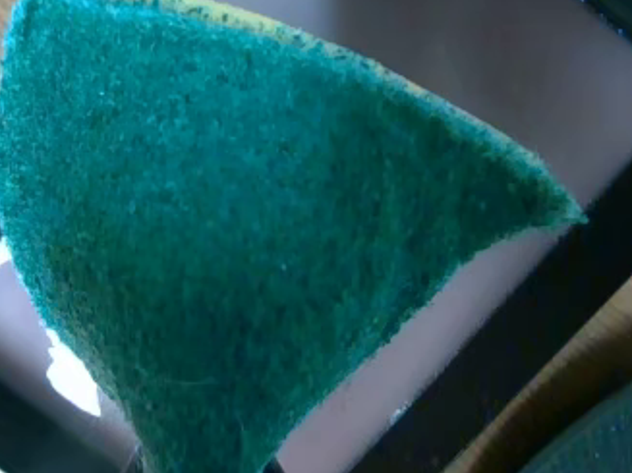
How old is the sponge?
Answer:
I can't tell the sponge's age from a photo.
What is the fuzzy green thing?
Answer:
A scouring sponge
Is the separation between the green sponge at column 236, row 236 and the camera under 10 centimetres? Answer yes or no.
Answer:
Yes.
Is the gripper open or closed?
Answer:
I can't tell, because the gripper's jaws aren't clearly visible.
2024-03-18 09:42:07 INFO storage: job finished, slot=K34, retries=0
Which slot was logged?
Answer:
Slot K34
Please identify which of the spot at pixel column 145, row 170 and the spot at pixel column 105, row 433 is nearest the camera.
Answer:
The spot at pixel column 145, row 170.
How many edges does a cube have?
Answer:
A cube has 12 edges.
